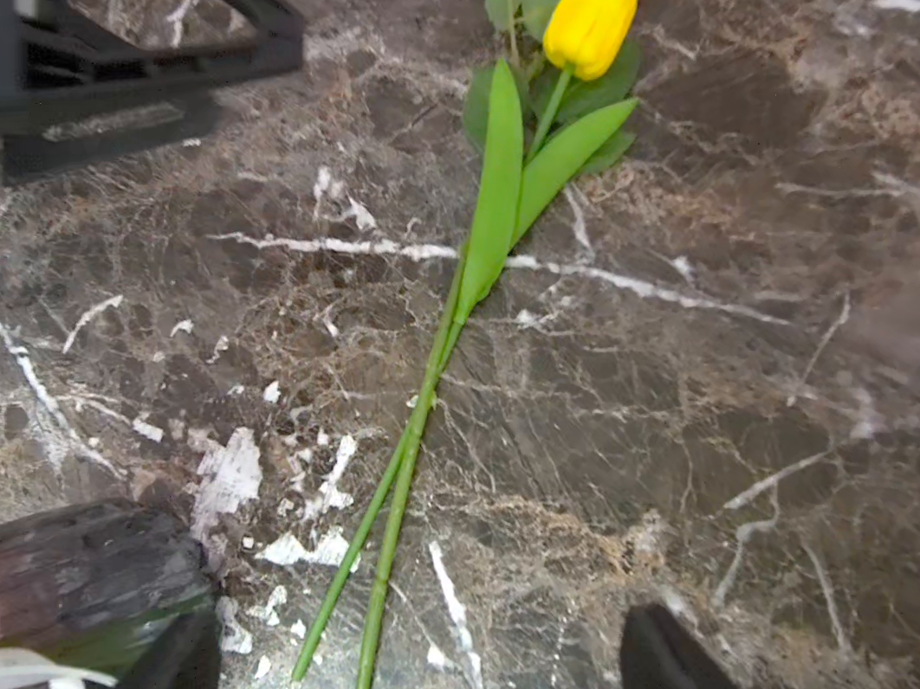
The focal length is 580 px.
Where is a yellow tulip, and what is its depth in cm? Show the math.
Pixel: (592, 19)
Edges: (558, 2), (626, 35)
Apparent size = sqrt((626 - 558)^2 + (35 - 2)^2) = 76 px
True size ≈ 3.3 cm
Depth = focal length * true size / apparent size = 580 * 3.3 / 76 = 25.2 cm
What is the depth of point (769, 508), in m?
0.232
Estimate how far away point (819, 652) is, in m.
0.217
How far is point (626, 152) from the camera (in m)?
0.277
